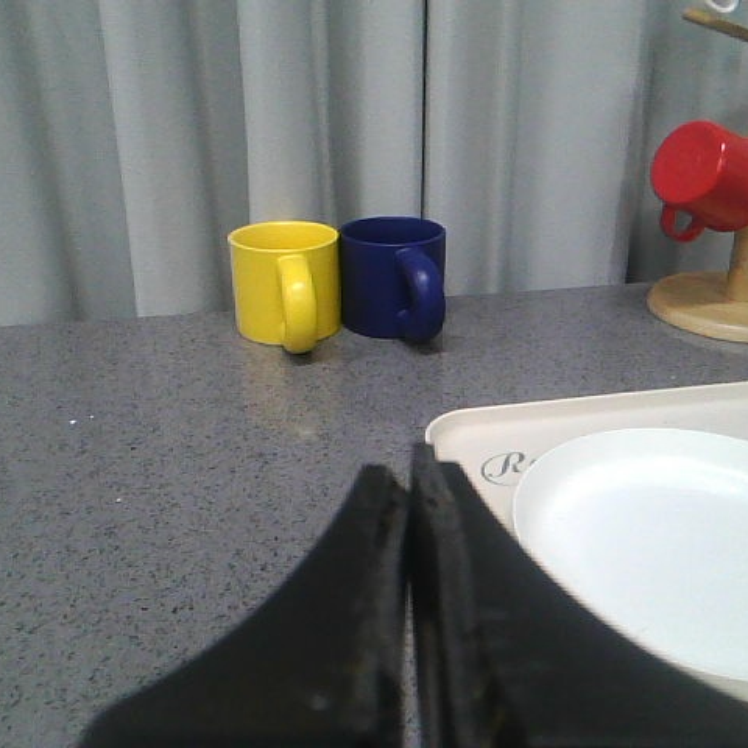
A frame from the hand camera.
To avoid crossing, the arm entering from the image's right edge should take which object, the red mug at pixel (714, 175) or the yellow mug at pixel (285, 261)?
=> the red mug
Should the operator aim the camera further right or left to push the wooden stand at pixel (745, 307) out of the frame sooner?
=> left
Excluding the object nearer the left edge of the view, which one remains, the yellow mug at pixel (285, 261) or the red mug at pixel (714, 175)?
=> the red mug
